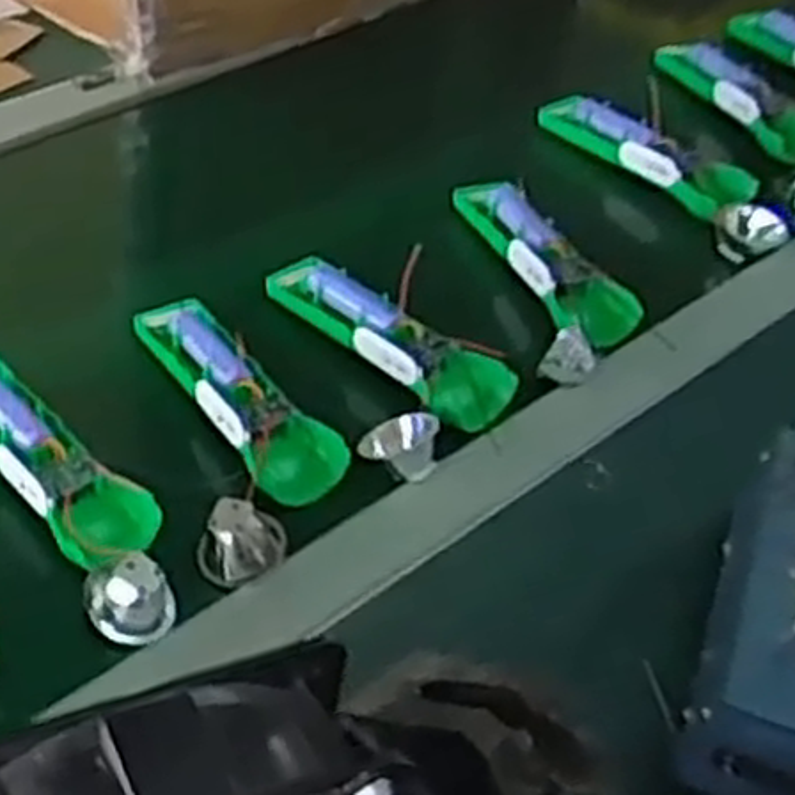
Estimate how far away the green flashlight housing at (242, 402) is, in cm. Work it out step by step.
Edges: (147, 310), (330, 493)
Real size ≈ 14.1 cm
Size in the image = √((330 − 147)² + (493 − 310)²) = 259 px
Focal length ≈ 1310 px
Distance = focal length × real size ÷ size in the image = 1310 × 14.1 ÷ 259 = 71.3 cm
